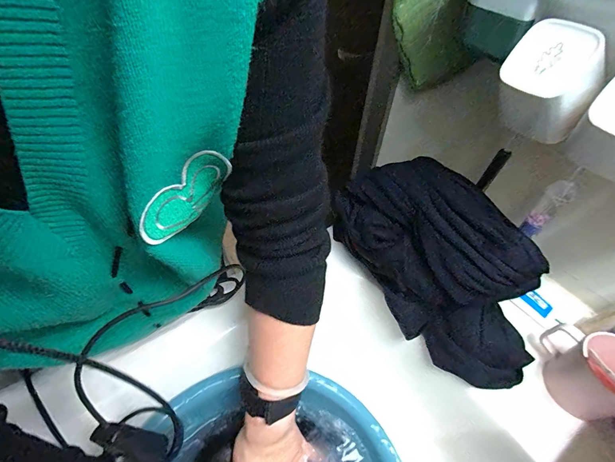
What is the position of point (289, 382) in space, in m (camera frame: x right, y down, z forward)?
(-0.018, 0.149, 0.313)

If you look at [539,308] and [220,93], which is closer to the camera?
[220,93]

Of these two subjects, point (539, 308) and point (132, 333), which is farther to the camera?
point (539, 308)

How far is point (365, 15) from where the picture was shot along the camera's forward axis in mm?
593

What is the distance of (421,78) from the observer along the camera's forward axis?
0.522 metres

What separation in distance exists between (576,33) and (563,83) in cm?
4.0

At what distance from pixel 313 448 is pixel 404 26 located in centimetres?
61.6

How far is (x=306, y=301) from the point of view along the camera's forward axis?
296 millimetres

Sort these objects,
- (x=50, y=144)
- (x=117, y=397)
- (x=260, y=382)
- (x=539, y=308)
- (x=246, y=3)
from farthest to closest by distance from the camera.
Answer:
(x=539, y=308)
(x=117, y=397)
(x=260, y=382)
(x=50, y=144)
(x=246, y=3)

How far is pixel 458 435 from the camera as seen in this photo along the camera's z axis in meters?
0.433

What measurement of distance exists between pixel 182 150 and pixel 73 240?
0.094 meters

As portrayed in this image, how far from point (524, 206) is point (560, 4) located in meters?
0.259

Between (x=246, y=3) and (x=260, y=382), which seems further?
(x=260, y=382)

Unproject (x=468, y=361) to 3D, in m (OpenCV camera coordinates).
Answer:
(0.190, 0.153, 0.375)

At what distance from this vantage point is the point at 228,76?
0.157 m

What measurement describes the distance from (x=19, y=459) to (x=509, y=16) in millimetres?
563

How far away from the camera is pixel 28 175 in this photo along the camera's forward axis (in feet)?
0.530

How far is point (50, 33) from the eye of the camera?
0.135m

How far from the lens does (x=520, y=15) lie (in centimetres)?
29.3

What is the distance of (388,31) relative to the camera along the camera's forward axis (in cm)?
56.4

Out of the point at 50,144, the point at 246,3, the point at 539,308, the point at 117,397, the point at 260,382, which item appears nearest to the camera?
the point at 246,3

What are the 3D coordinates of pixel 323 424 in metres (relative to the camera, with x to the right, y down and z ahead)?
(0.021, 0.252, 0.415)

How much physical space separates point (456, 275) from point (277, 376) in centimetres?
21.7
